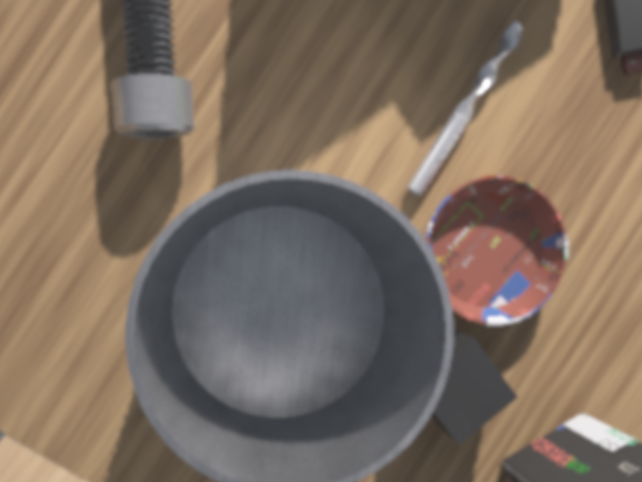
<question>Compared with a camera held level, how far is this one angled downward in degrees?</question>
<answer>~84 deg</answer>
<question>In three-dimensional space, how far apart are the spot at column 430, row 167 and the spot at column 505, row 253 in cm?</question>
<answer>~5.2cm</answer>
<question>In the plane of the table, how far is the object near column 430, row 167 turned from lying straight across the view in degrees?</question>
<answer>~57 deg</answer>
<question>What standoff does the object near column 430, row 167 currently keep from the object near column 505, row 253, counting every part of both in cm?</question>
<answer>~1.0cm</answer>
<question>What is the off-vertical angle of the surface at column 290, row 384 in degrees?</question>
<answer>~90 deg</answer>
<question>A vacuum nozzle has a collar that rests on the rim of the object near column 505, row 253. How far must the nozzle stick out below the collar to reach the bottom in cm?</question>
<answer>~1.2cm</answer>
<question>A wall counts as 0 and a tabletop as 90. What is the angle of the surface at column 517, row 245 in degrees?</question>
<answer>~90 deg</answer>
